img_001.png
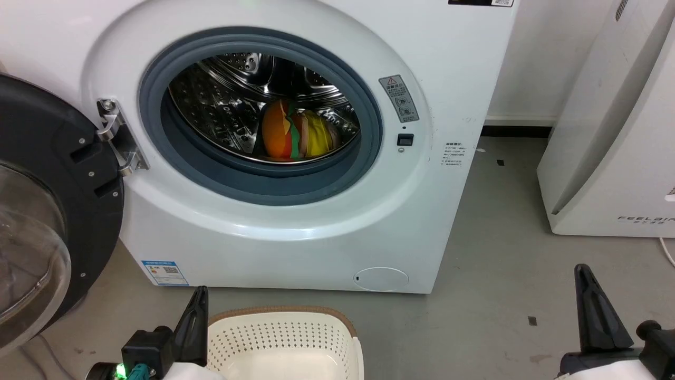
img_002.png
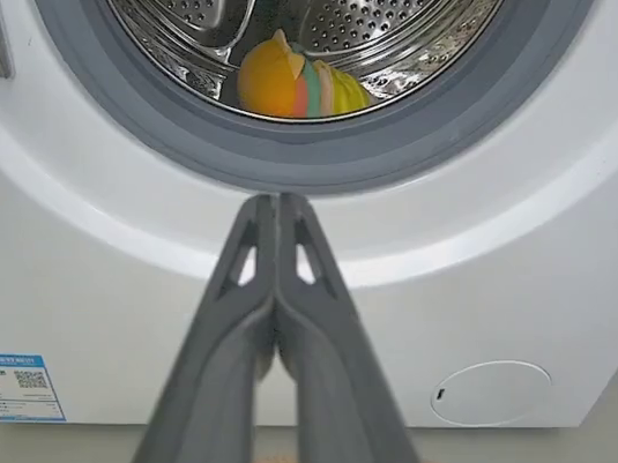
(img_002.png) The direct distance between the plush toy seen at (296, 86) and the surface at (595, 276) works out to 0.307 m.
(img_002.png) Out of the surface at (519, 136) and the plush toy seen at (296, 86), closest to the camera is the surface at (519, 136).
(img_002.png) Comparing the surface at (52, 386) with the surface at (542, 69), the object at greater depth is the surface at (52, 386).
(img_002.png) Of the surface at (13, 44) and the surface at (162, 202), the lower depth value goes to the surface at (13, 44).
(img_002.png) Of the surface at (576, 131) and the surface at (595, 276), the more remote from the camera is the surface at (595, 276).
